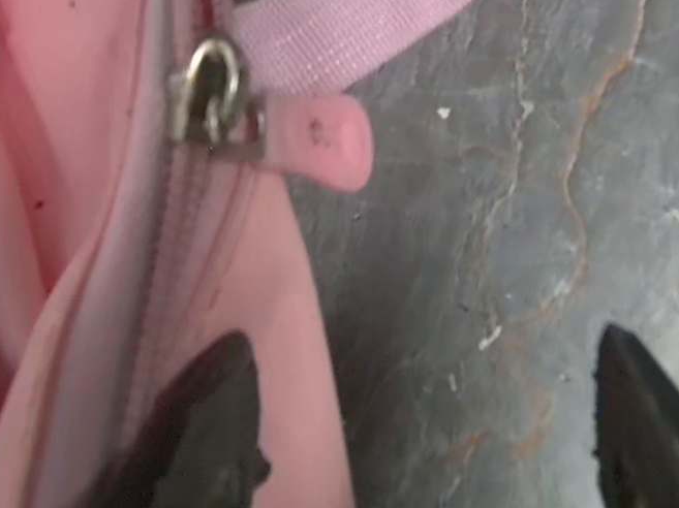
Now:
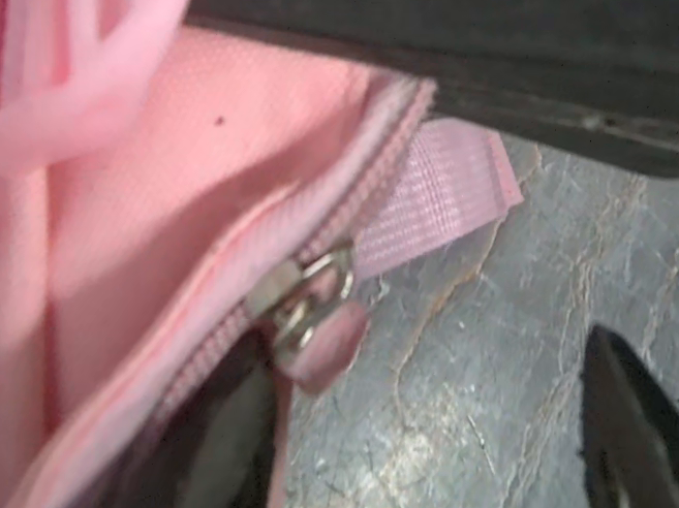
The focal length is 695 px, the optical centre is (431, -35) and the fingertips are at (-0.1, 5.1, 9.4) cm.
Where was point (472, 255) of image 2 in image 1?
[620, 42]
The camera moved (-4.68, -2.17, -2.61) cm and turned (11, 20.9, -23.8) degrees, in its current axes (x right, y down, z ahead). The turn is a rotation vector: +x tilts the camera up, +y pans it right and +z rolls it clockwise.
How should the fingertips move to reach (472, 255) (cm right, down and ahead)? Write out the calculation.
Match in image 1: (620, 42)
Lens distortion: small
Without the rotation = (620, 42) rotated by (-11, -20.9, 23.8) degrees = (294, 196)
Shift in x = 294 - 472 = -178 px
Pixels from centre = 294 - 431 = -137 px
Depth = (focal length · move right - pixels from centre · move ahead) / shift = (695 · (-4.68) - (-137) · (-2.61)) / (-178) = (-3252.6 - 357.57) / (-178) = -3610.17 / (-178) = 20.3 cm
Right of the camera ≈ 1.2 cm
Down from the camera ≈ 7.9 cm
Offset = (right, down, depth) - fingertips = (1.2, 7.9, 20.3) - (-0.1, 5.1, 9.4) = (1.3, 2.8, 10.9) cm
Between the fingers? no
